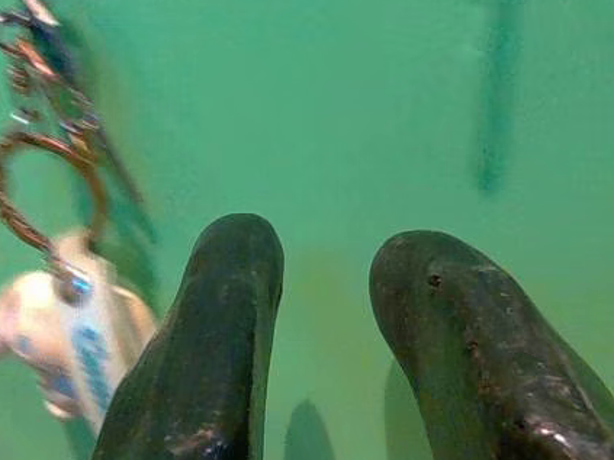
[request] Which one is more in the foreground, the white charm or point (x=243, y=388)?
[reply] Point (x=243, y=388).
